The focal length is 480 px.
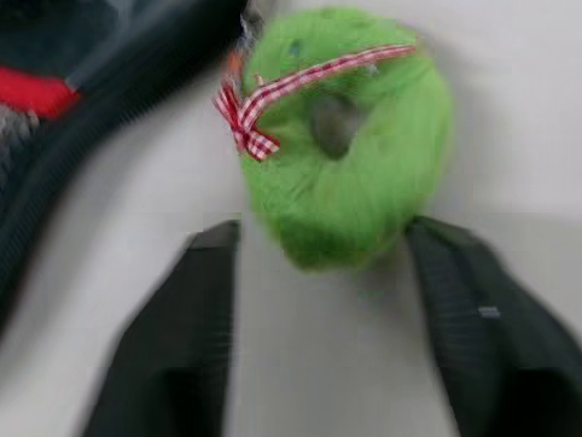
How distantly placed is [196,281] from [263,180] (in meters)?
0.04

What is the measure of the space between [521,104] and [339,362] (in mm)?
76

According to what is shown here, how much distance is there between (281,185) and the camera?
105 mm

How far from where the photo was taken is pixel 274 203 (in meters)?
0.10

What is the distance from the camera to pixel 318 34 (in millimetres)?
111

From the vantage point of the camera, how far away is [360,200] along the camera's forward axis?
3.94 inches

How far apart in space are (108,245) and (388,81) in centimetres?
9.2

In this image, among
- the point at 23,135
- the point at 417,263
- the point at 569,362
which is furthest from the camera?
the point at 23,135

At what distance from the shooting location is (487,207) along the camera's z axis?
0.11 metres

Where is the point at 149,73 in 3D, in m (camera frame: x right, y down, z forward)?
(-0.042, -0.043, 0.136)

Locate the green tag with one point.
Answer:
(347, 134)

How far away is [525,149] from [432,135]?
27 millimetres

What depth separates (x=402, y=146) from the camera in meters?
0.10

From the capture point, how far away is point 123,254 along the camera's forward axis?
13.8 cm

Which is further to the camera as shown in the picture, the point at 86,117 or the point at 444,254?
the point at 86,117

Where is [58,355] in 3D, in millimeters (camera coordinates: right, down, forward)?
(-67, 40, 137)

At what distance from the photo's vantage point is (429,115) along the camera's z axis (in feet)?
0.34

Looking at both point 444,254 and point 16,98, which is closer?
point 444,254
